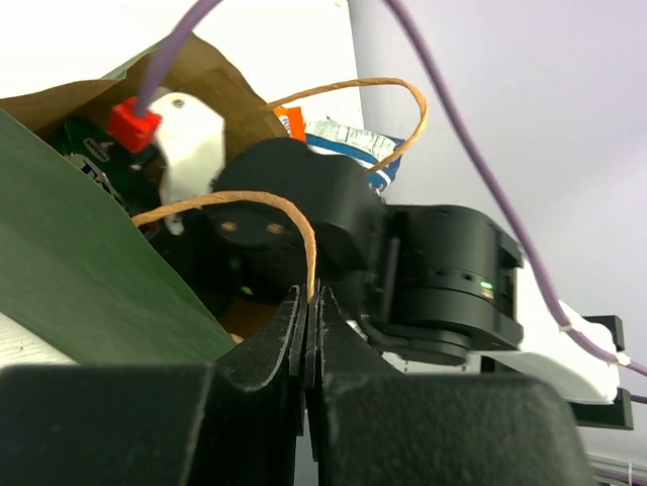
> what's the real distance the surface at (86, 153) to the surface at (136, 185)
I need it in centimetres. Use a full sentence.
Taking depth into account, the surface at (86, 153) and the surface at (136, 185) are 3.5 cm apart.
> Is the thin tan loop handle located at (240, 196) farther from the camera than the surface at (330, 34), or is it the other way around? Use a full sentence.
Of the thin tan loop handle located at (240, 196) and the surface at (330, 34), the one with the larger depth is the surface at (330, 34).
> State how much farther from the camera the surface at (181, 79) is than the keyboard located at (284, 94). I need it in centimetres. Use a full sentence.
There isn't a keyboard in this view.
